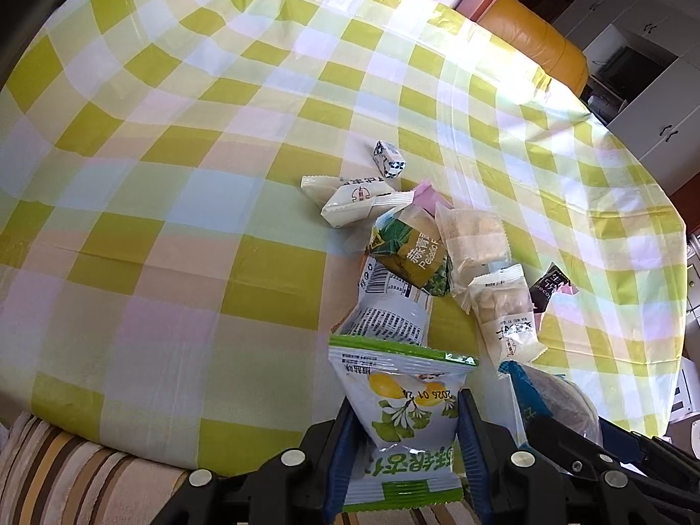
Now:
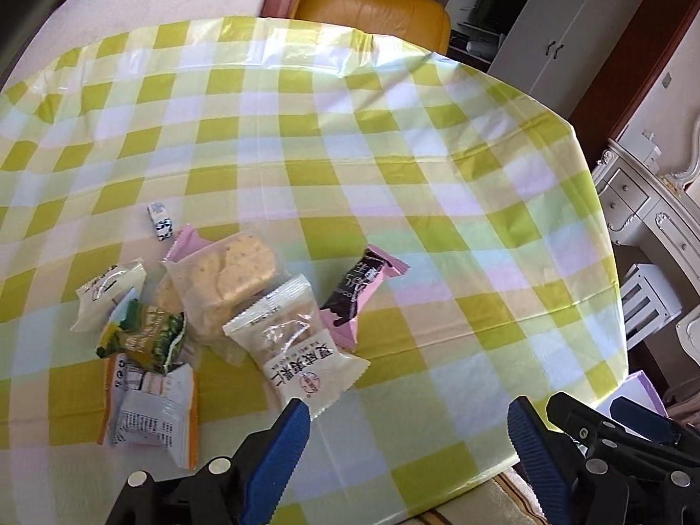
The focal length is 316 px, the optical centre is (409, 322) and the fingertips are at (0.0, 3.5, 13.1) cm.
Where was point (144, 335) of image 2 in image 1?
[425, 255]
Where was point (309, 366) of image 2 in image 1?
[514, 334]
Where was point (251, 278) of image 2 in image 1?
[494, 251]
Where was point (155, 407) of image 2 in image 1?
[420, 318]
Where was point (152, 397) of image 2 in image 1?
[418, 308]
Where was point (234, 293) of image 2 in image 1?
[483, 257]
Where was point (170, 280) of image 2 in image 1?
[431, 219]
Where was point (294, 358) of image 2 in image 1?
[509, 324]
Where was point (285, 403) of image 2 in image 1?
[497, 354]
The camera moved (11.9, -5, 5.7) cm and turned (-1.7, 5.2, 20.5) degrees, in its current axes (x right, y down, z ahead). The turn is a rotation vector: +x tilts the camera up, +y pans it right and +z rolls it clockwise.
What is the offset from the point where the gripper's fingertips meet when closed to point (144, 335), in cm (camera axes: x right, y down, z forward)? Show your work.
Same point in image 1: (425, 255)
Lens distortion: too large to triangulate
Depth by eye ≈ 12.4 cm
Right of the camera ≈ -14.2 cm
Down from the camera ≈ 0.7 cm
Offset = (right, down, depth) - fingertips = (-14.2, 0.7, 12.4) - (0.0, 3.5, 13.1) = (-14.2, -2.8, -0.7) cm
Is that point where the fingertips would close? no
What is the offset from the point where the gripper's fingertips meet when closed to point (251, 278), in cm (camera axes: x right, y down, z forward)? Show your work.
Same point in image 1: (494, 251)
Lens distortion: too large to triangulate
Depth by eye ≈ 17.9 cm
Right of the camera ≈ -9.9 cm
Down from the camera ≈ -2.7 cm
Offset = (right, down, depth) - fingertips = (-9.9, -2.7, 17.9) - (0.0, 3.5, 13.1) = (-9.9, -6.2, 4.8) cm
Is that point where the fingertips would close? no
